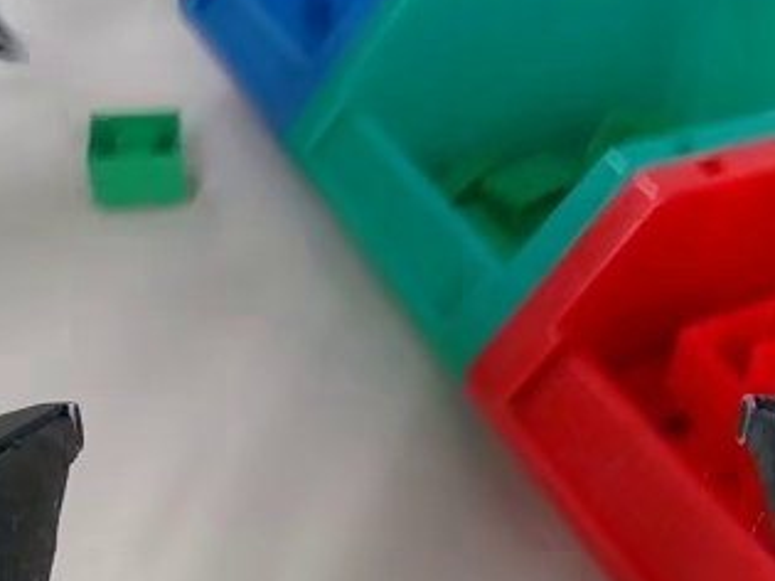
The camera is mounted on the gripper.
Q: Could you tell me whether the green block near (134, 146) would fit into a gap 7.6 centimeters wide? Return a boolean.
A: True
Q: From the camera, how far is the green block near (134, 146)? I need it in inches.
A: 13 inches
